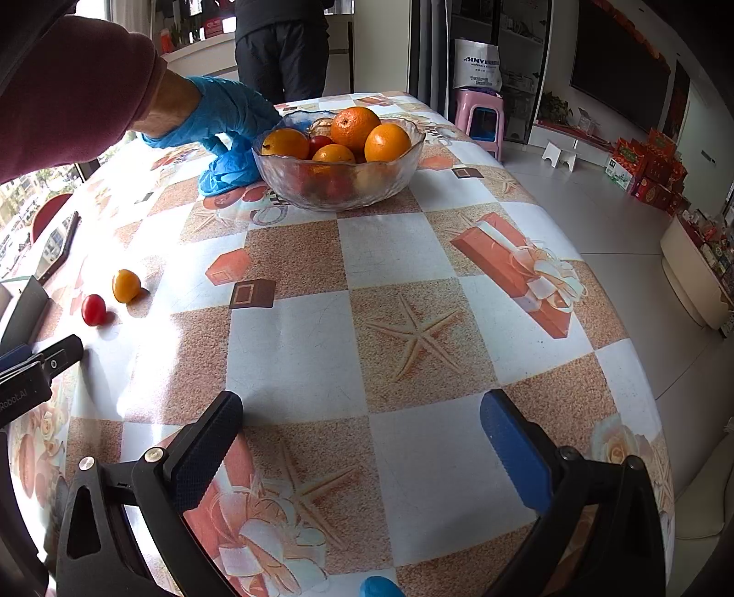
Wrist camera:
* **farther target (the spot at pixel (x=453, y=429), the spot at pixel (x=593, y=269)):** The spot at pixel (x=593, y=269).
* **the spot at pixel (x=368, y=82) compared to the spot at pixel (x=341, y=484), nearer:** The spot at pixel (x=341, y=484).
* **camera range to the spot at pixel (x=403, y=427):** 11 cm.
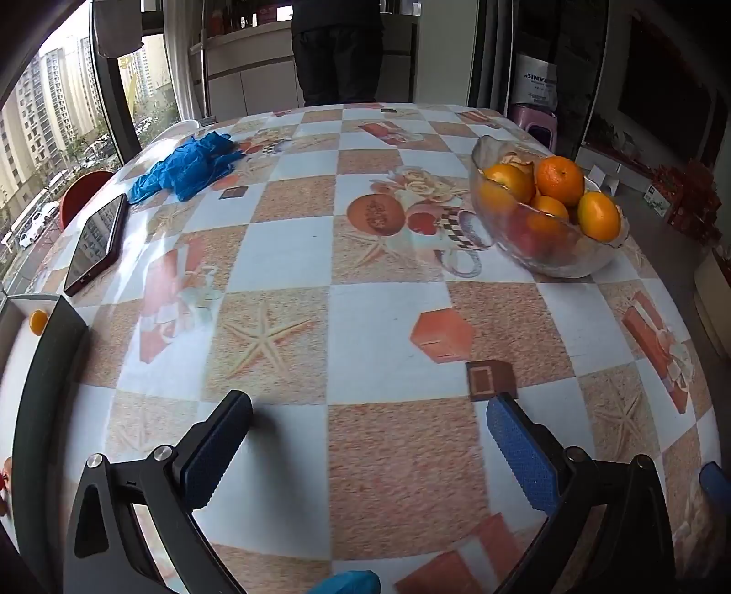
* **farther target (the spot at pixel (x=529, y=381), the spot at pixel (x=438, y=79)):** The spot at pixel (x=438, y=79).
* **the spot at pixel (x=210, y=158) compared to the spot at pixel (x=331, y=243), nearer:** The spot at pixel (x=331, y=243).
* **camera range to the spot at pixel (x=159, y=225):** 19 cm.
